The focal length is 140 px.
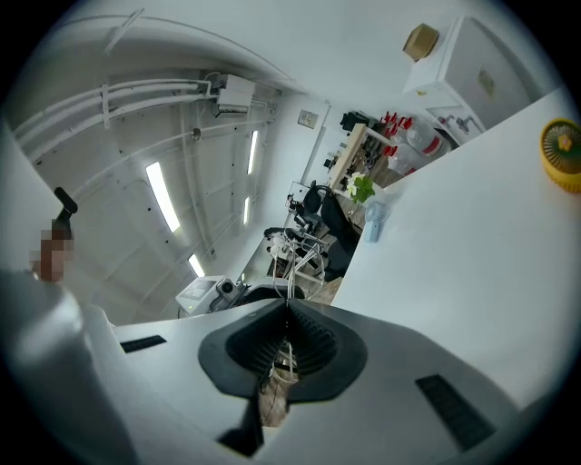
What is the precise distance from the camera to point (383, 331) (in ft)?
0.173

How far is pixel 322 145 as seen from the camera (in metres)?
3.823

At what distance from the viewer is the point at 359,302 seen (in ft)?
1.286

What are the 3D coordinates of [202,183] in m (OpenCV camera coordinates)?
(-1.978, -1.143, 2.764)

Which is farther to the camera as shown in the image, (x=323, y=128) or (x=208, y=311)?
(x=323, y=128)

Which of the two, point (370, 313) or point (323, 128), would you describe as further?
point (323, 128)

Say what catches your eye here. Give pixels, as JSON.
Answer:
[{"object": "glasses", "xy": [288, 275]}]

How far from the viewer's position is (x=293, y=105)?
3.275 metres

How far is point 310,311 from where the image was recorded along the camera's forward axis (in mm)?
82

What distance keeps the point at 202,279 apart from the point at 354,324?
28.3cm

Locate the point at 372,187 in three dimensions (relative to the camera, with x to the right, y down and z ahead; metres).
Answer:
(0.277, -0.149, 0.401)

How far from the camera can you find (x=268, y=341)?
7.9cm

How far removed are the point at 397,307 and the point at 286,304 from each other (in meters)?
0.313

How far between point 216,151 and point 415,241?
3.555 meters

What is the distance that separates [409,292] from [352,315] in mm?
292

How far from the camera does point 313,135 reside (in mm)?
3689

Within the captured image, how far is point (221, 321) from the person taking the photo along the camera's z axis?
0.067 metres

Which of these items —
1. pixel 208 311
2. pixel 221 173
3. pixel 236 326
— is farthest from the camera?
pixel 221 173
